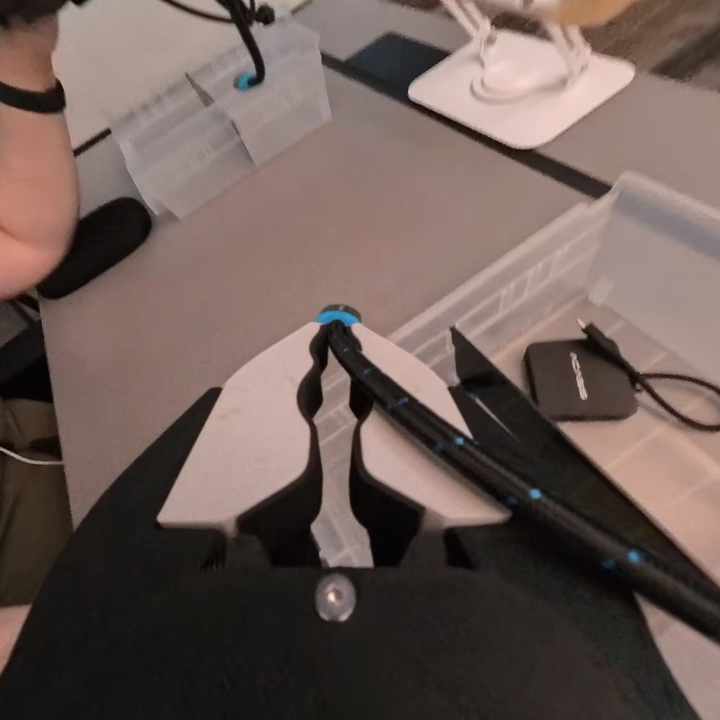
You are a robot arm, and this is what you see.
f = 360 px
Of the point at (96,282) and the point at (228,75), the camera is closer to the point at (96,282).
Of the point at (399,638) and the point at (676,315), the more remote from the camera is the point at (676,315).
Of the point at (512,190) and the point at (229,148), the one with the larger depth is the point at (229,148).
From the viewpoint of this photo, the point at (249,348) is 36.4 cm away.
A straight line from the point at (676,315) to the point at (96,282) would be 62.5 cm long.
